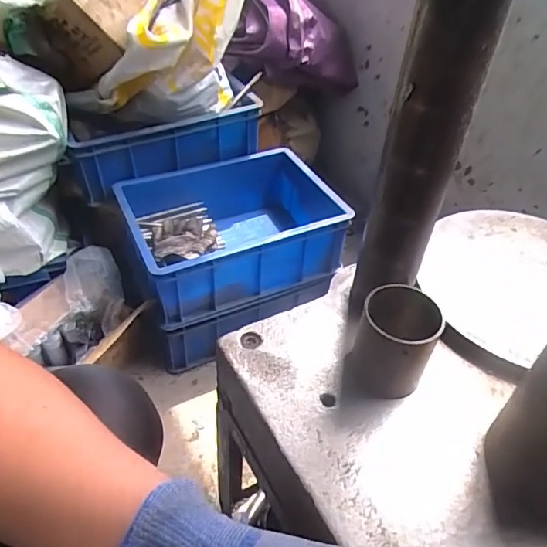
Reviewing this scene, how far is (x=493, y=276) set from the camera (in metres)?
0.57

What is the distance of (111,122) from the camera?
1031 millimetres

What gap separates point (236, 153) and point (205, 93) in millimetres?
136

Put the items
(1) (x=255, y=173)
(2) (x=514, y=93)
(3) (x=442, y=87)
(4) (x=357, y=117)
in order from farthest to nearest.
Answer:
1. (4) (x=357, y=117)
2. (1) (x=255, y=173)
3. (2) (x=514, y=93)
4. (3) (x=442, y=87)

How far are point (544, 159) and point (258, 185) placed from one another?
584 mm

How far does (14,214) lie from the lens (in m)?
0.93

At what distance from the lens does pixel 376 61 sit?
126.2 centimetres

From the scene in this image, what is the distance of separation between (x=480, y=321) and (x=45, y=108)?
78.9cm

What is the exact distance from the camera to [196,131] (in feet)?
3.36

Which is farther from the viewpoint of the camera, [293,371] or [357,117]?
[357,117]

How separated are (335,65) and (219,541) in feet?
3.96

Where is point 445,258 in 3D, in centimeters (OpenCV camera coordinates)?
(20.7, -1.8, 59.6)

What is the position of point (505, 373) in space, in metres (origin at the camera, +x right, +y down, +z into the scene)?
(0.228, 0.098, 0.485)

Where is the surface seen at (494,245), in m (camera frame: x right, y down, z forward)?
(0.276, -0.035, 0.618)

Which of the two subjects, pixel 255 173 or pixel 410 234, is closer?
pixel 410 234

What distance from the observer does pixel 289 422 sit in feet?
1.47

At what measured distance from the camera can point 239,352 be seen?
19.73 inches

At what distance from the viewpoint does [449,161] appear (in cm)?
41.6

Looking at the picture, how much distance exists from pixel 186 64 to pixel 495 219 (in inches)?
27.05

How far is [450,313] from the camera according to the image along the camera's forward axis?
531 millimetres

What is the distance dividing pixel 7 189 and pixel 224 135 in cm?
43.3

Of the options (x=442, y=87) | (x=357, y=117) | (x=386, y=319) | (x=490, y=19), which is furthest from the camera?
(x=357, y=117)

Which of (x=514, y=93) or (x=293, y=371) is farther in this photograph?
(x=514, y=93)
